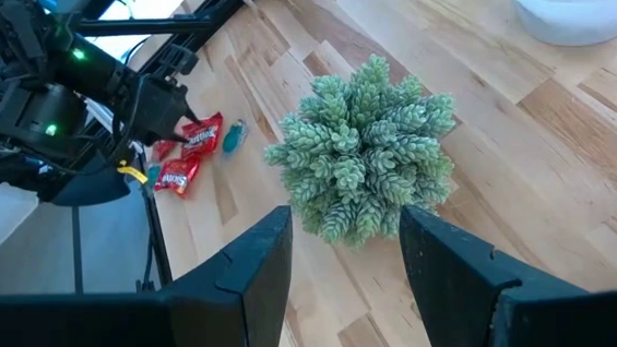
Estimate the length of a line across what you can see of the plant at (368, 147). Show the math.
Actual size ≈ 14.0 cm
Endpoints: (290, 192), (453, 101)
Size in pixels = √((453 − 290)² + (192 − 101)²) = 187 px
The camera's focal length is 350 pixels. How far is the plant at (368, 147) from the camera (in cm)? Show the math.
Distance from the camera = focal length × actual size / size in pixels = 350 × 14.0 / 187 = 26.2 cm
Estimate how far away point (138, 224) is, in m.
2.006
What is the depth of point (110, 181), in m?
1.242
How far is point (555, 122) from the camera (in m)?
0.306
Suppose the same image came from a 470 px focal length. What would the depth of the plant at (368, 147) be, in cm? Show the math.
Distance from the camera = focal length × actual size / size in pixels = 470 × 14.0 / 187 = 35.2 cm
